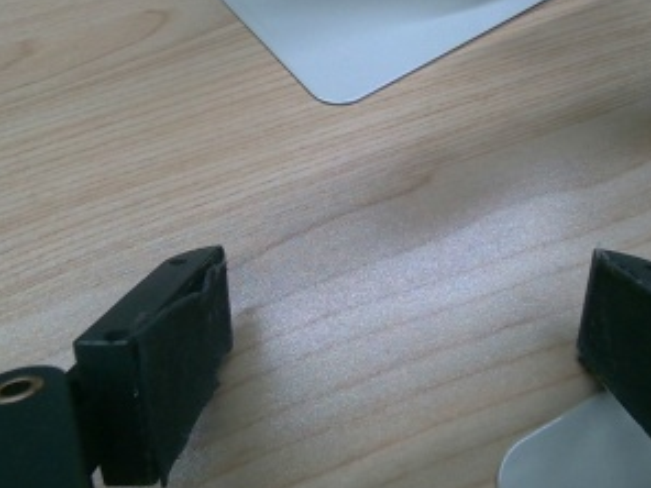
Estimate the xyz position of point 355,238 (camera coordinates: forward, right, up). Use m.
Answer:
(0.115, 0.007, 0.001)

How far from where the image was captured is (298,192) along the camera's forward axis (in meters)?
0.123

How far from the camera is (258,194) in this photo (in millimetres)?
123

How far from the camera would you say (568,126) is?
128mm

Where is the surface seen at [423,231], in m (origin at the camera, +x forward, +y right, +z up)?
(0.115, 0.024, 0.003)

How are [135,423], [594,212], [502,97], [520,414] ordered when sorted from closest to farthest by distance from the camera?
[135,423], [520,414], [594,212], [502,97]

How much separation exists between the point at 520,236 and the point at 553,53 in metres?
0.068

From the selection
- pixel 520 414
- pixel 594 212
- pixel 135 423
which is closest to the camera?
pixel 135 423

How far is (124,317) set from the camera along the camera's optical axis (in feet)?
0.225

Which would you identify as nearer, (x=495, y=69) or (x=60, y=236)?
(x=60, y=236)

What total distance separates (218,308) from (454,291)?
52mm

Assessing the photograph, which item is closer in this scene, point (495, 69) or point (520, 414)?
point (520, 414)

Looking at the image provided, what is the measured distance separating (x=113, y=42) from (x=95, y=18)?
1.5 centimetres

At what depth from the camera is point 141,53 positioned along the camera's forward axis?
0.497ft

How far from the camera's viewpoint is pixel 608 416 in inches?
3.57

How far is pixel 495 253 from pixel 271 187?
2.29 inches

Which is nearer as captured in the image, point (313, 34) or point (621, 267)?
point (621, 267)

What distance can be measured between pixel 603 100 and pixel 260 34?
4.16 inches

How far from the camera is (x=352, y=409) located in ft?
0.315

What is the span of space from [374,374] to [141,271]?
5.9 centimetres

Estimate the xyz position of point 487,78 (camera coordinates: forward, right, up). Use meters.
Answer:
(0.139, 0.048, 0.049)

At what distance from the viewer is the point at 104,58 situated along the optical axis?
0.152m

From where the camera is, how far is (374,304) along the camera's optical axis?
0.350 ft
